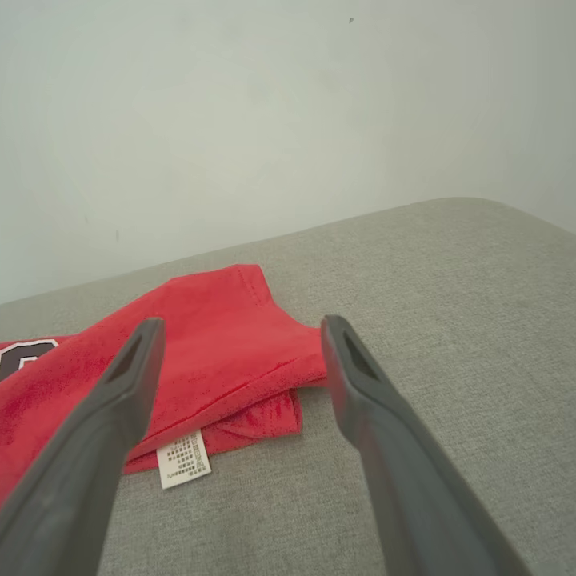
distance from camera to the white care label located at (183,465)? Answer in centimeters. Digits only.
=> 20.9
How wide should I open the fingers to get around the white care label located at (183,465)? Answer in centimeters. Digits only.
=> 2.7
